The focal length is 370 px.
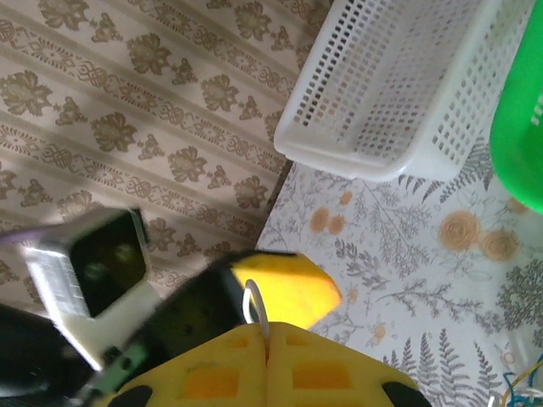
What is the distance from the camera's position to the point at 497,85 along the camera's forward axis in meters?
0.350

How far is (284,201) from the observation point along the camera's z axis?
2.112ft

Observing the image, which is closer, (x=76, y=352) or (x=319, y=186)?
(x=76, y=352)

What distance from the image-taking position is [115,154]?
61.3 centimetres

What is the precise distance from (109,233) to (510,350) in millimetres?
299

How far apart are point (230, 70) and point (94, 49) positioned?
22.4 centimetres

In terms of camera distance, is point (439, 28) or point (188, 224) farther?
point (188, 224)

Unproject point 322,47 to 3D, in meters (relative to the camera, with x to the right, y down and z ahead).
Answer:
(0.070, -0.215, 0.508)

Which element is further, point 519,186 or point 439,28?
point 439,28

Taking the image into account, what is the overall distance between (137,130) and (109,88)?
0.077 meters

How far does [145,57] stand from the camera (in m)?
0.599

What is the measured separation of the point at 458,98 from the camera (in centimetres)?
31.8

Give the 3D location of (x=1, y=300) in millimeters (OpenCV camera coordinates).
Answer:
(-440, 159, 587)

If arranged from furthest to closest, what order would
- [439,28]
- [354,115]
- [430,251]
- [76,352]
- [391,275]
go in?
[354,115], [439,28], [391,275], [430,251], [76,352]

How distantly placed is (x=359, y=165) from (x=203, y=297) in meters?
0.199

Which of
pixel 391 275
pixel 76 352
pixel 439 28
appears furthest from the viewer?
pixel 439 28

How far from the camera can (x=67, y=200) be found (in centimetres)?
59.7

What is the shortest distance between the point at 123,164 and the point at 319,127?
336 mm

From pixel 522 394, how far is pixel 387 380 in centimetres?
28.3

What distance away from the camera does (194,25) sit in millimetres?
618

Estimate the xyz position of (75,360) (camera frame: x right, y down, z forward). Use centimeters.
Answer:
(-11.6, 9.3, 21.5)

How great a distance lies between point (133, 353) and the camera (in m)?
0.183

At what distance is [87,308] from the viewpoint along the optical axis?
6.42 inches
